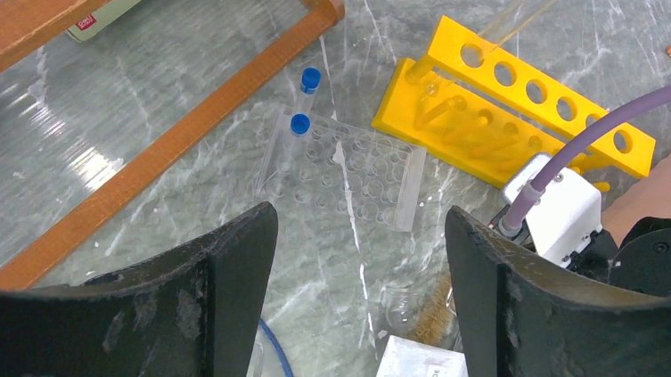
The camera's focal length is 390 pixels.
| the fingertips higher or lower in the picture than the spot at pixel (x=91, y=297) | higher |
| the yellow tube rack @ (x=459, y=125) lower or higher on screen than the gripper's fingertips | higher |
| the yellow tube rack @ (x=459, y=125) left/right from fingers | 8.6 centimeters right |
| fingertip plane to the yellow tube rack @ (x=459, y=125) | 19.0 centimeters |
